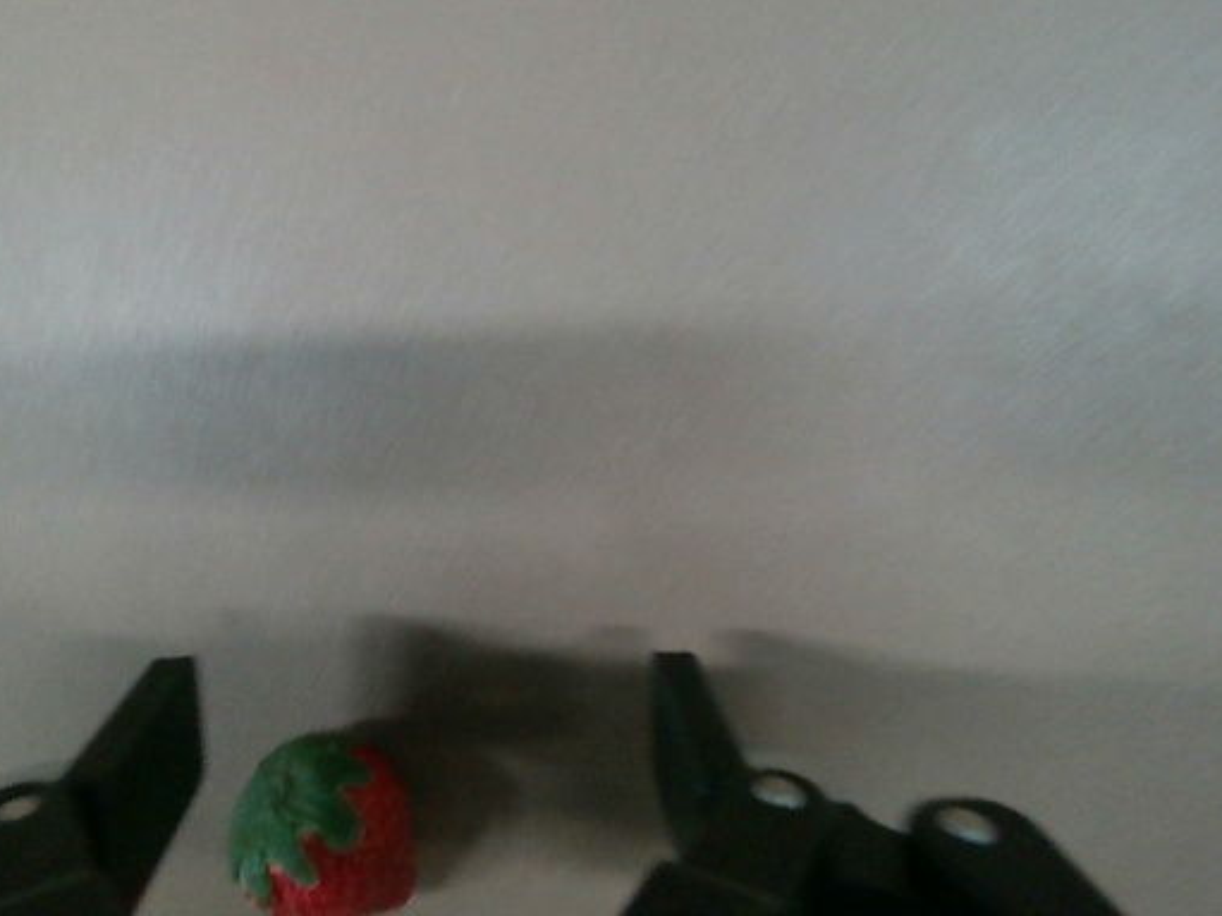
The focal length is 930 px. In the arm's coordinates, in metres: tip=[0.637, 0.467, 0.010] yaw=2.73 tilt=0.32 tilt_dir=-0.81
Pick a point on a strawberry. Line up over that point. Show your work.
Strawberry: pixel (324, 814)
Spot straight below the gripper: (441, 666)
Gap right in the image ≈ -0.013 m
Gap up in the image ≈ -0.018 m
Image right, in the arm's axes = (cos(yaw), sin(yaw)) = (cos(2.73), sin(2.73)) = (-0.916, 0.400)
Image up, in the arm's axes = (-sin(yaw), cos(yaw)) = (-0.400, -0.916)
Move = gap right * image right + gap up * image up = -0.013 * (-0.916, 0.400) + (-0.018) * (-0.400, -0.916) = (0.019, 0.011) m
Goal = tip + move = (0.637, 0.467) + (0.019, 0.011) = (0.656, 0.478) m
Distance to move = sqrt(0.019^2 + 0.011^2) = 0.022 m
Already lined up (within 0.02 m)? 0.022 >= 0.02, so no
